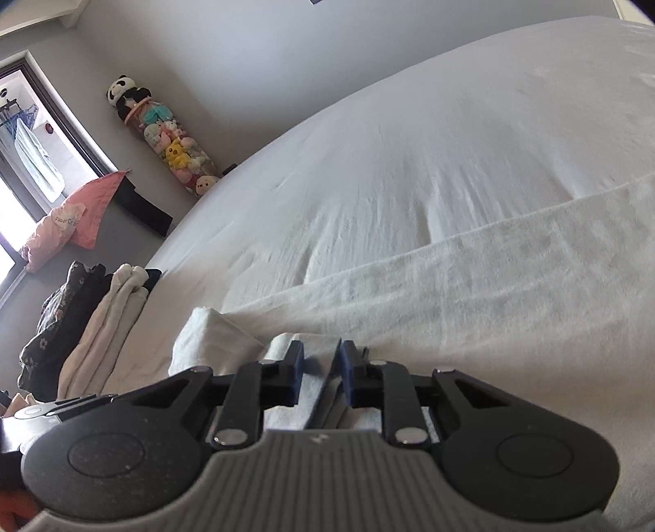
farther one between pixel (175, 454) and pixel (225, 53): pixel (225, 53)
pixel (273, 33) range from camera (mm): 1333
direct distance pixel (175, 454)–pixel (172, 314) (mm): 330
